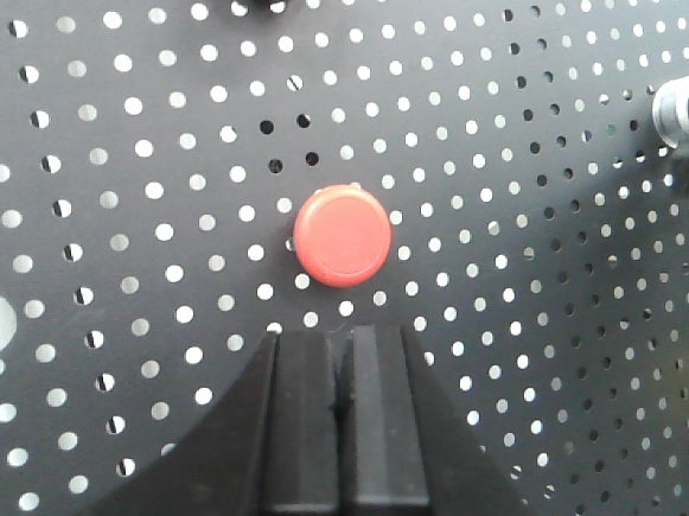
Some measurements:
Input: Could a parallel gripper set to 9 centimetres close around the red button at (342, 233)?
Output: yes
Input: i need the depth for the red button at (342, 233)
Roughly is fine. Don't use digits.
Output: twenty-two centimetres
